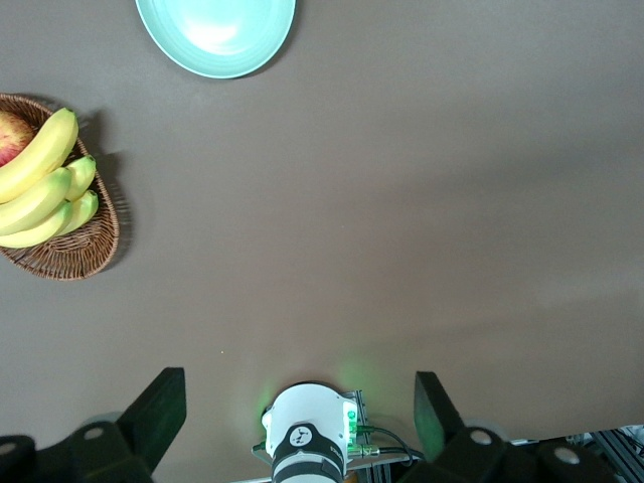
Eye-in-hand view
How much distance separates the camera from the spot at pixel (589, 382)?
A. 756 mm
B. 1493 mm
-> A
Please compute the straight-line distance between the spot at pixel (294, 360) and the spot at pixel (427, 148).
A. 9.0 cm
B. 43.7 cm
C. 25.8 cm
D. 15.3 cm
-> B
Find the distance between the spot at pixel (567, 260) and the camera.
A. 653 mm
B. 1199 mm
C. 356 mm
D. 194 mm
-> A
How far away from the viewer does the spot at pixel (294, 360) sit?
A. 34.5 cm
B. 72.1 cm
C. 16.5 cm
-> B
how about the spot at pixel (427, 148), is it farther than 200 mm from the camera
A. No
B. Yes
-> B
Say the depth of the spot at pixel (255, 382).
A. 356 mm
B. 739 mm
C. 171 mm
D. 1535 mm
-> B
